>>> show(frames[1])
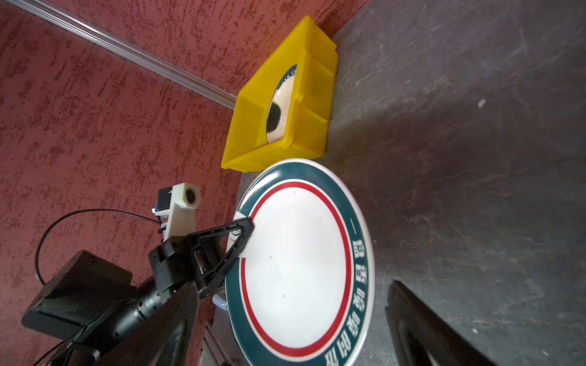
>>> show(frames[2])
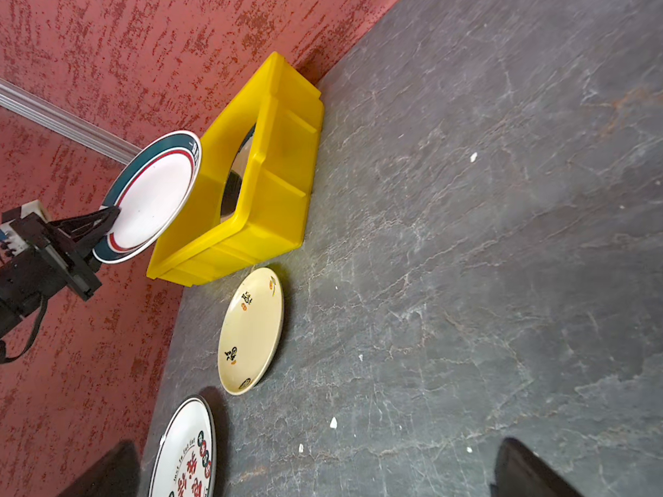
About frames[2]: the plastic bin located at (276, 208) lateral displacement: 37 mm left.
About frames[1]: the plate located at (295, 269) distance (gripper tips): 105 mm.
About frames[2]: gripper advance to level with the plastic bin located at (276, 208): 352 mm.
